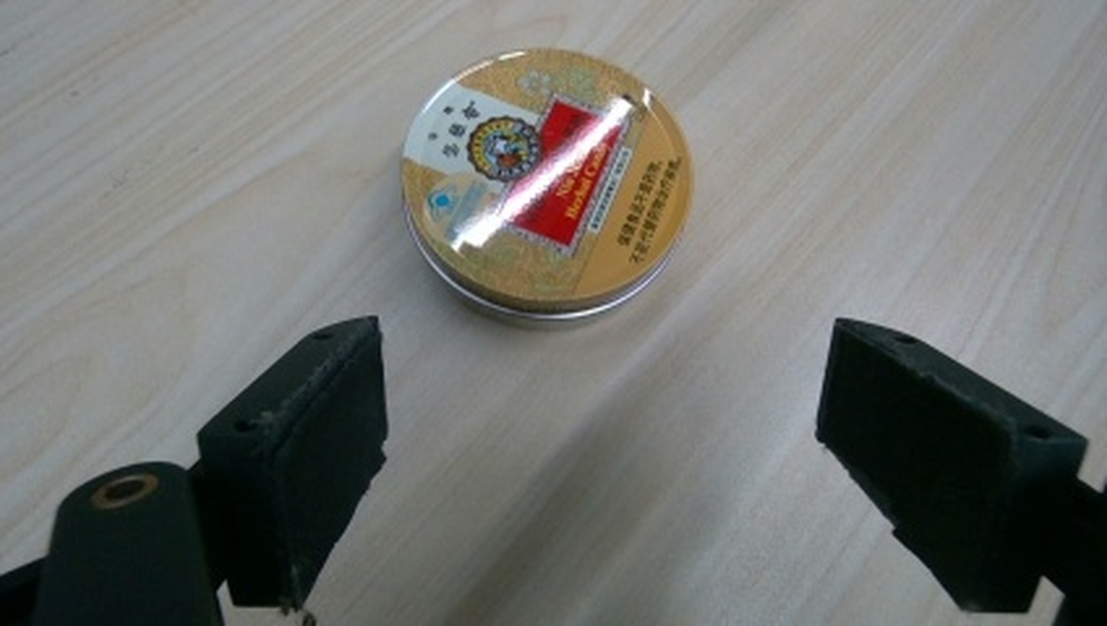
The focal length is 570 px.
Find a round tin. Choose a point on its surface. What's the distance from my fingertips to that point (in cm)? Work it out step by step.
Where the fingertips would meet: at (601, 350), depth: about 11.4 cm
Round tin: at (546, 163), depth: about 13.6 cm
Ahead = object depth - fingertip depth = 13.6 - 11.4 = 2.2 cm
Right of the fingertips: about -1.1 cm
Down from the fingertips: about -4.4 cm
Straight-line distance = sqrt(ahead^2 + right^2 + down^2) = sqrt(2.2^2 + (-1.1)^2 + (-4.4)^2) = 5.0 cm
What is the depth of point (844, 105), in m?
0.176
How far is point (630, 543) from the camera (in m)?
0.133
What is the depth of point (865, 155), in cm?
17.1
